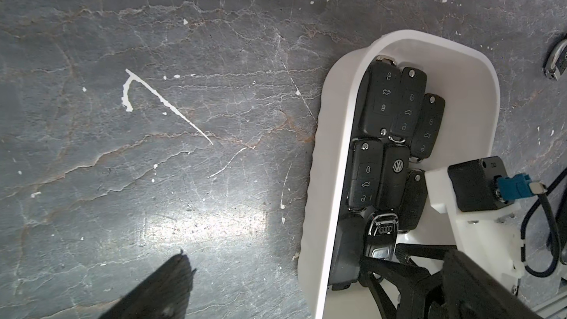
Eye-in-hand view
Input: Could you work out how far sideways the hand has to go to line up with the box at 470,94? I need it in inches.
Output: 5.8 to the right
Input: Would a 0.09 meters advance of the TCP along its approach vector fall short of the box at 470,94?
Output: Yes.
